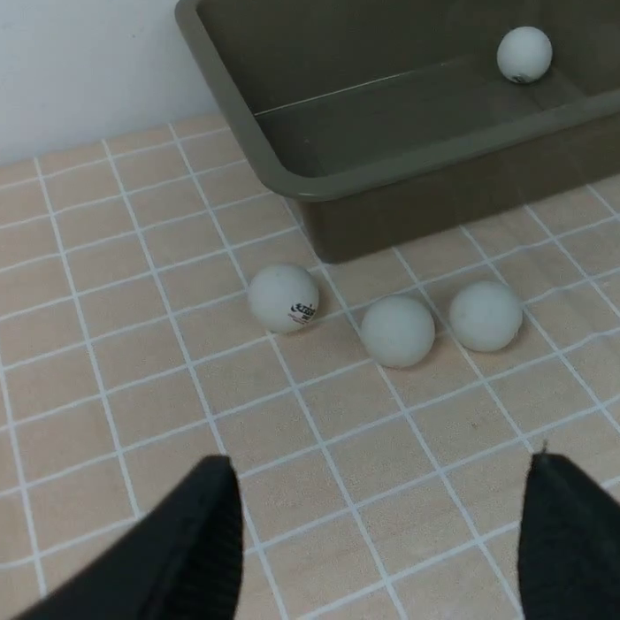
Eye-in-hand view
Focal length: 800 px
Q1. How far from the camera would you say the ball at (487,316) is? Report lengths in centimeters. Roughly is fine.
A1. 42 centimeters

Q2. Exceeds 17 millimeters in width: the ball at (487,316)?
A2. yes

